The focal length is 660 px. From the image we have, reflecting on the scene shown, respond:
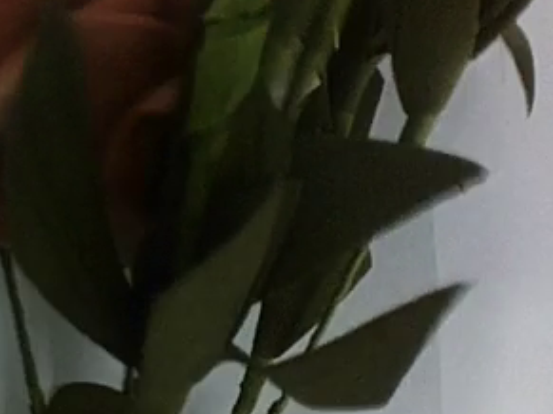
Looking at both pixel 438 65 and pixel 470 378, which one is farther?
pixel 470 378

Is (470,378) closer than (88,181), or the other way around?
(88,181)

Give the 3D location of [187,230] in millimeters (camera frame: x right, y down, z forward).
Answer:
(-11, 3, 84)

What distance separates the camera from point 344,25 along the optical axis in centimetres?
8.4

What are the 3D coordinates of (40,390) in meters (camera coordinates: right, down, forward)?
(-0.047, 0.038, 0.124)

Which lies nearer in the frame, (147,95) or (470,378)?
(147,95)

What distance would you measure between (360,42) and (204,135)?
0.025m

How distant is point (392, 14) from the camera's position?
8.4cm

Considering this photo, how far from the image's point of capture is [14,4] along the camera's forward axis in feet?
0.269

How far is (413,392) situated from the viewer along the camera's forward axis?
114mm

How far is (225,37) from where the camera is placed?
7.9 cm

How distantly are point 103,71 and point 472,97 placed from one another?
2.38 inches

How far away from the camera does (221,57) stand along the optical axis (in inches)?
3.12

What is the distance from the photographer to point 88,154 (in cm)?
7.8

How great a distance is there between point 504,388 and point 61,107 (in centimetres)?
8.9

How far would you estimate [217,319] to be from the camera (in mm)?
82

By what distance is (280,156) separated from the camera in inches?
3.24

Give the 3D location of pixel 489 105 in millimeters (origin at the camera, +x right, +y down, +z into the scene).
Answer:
(36, -16, 105)

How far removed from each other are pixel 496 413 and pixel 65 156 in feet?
0.286

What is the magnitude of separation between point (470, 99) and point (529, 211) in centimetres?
2.1
